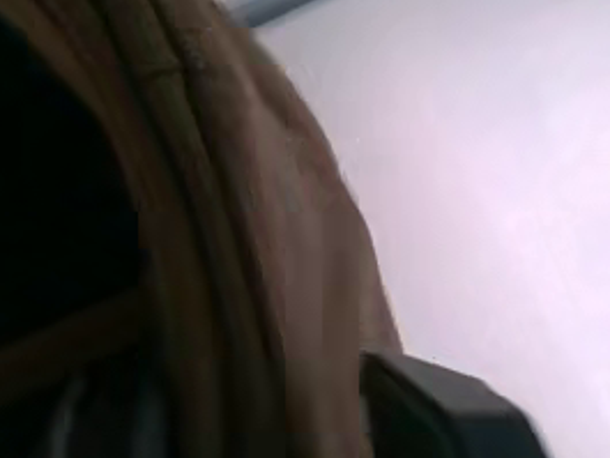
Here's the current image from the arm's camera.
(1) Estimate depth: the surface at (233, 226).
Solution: Approximately 0.087 m
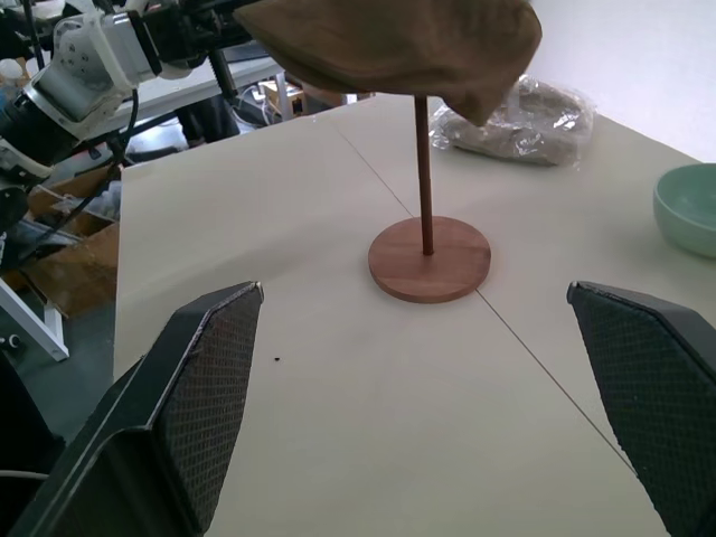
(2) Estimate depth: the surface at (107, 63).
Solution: Approximately 0.343 m
